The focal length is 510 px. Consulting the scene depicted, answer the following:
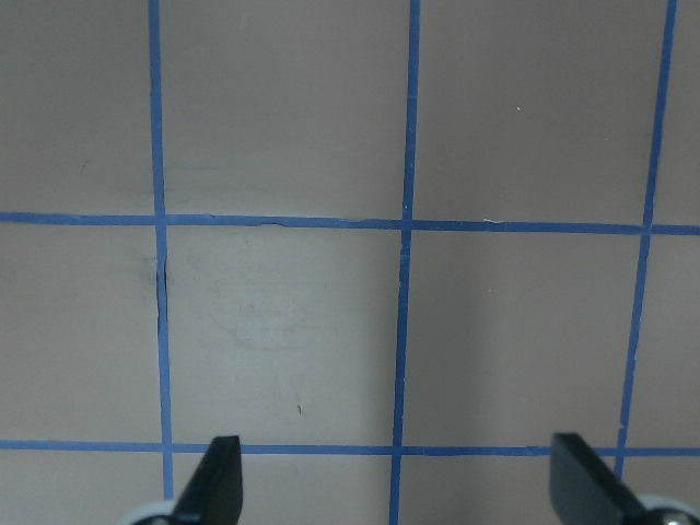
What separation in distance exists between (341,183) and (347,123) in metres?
0.057

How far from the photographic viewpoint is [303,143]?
484 mm

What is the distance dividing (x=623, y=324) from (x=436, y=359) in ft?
0.640

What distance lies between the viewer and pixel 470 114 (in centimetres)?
48.4

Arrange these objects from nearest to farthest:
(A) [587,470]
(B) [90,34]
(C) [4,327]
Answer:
1. (A) [587,470]
2. (B) [90,34]
3. (C) [4,327]

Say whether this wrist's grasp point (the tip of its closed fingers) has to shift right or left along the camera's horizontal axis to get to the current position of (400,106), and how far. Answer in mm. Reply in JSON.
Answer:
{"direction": "right", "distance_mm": 32}

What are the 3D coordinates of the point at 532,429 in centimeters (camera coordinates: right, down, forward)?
(18.7, 17.7, 53.3)

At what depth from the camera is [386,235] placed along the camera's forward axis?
499mm

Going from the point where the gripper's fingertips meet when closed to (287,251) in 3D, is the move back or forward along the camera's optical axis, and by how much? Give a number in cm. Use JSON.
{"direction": "forward", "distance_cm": 33.9}

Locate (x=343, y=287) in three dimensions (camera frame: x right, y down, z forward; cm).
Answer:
(-1.1, 2.6, 50.6)

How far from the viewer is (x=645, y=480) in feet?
1.789

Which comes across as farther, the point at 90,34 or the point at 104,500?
the point at 104,500

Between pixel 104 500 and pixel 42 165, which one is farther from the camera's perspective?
pixel 104 500

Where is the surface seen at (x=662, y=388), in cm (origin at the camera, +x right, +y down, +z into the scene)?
(32.3, 13.4, 53.0)

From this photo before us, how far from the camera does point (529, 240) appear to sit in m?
0.503

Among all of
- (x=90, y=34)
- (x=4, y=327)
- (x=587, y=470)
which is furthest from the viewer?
(x=4, y=327)

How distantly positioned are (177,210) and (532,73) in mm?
364

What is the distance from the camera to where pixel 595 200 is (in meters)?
0.499

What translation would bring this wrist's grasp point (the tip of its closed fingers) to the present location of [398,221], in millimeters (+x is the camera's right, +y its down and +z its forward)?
(31, -98, 337)

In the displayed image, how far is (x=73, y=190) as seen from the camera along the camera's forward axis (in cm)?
48.6

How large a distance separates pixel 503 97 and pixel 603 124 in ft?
0.331

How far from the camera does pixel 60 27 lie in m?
0.464

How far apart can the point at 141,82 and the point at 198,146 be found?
77mm

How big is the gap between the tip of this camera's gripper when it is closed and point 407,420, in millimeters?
387

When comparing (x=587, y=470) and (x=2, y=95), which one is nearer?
(x=587, y=470)

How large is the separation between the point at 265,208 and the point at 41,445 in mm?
343

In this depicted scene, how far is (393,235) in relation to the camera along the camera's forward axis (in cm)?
49.9
